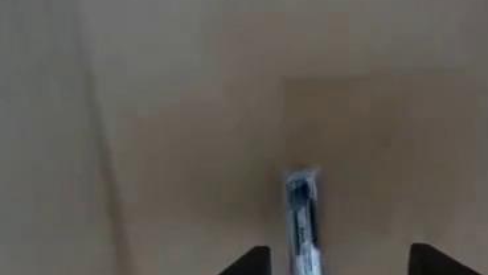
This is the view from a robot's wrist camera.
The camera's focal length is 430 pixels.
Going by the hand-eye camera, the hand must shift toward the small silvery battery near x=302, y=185 up.
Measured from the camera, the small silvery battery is 0.12 m away.
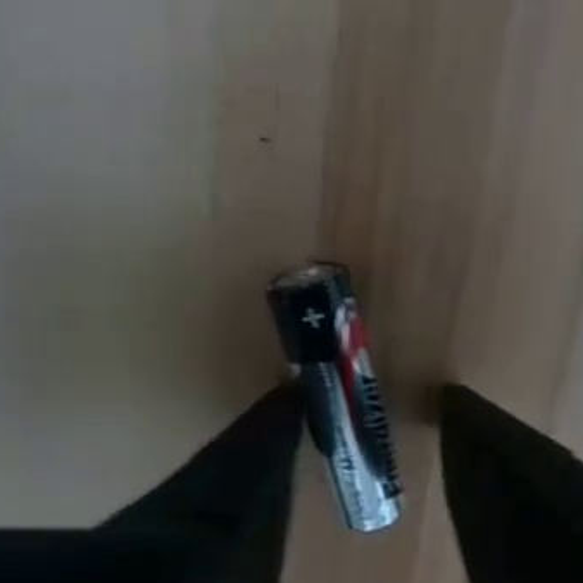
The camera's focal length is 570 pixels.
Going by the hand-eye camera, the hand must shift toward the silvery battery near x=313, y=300 up.
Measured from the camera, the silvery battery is 0.08 m away.
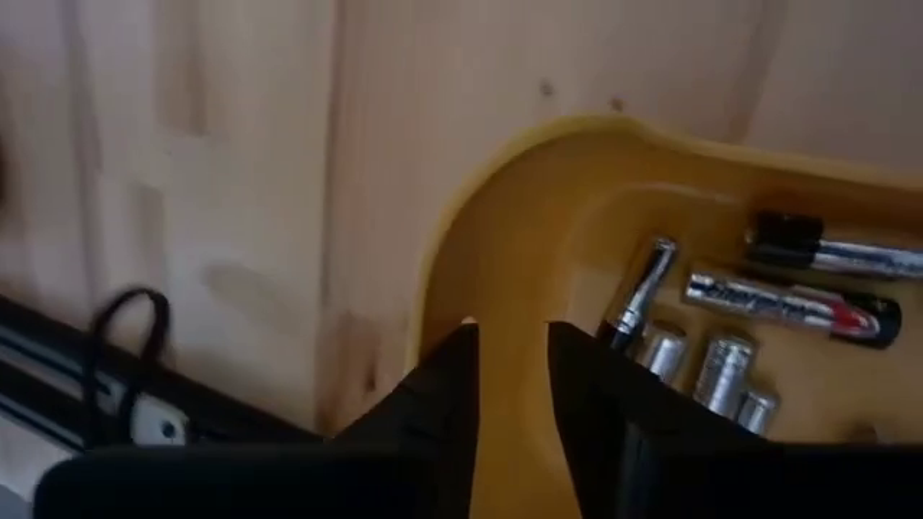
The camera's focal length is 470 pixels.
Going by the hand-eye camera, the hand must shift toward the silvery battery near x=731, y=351 down.
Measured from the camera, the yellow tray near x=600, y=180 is 0.14 m away.
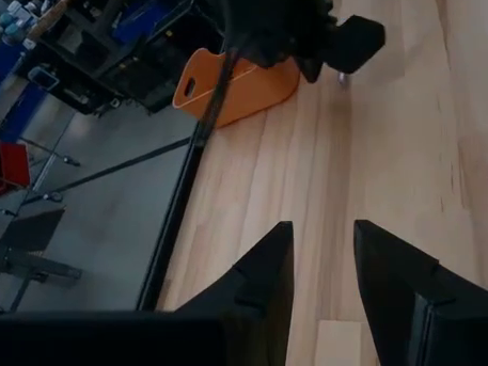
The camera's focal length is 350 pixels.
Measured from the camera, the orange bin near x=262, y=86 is 0.49 m away.
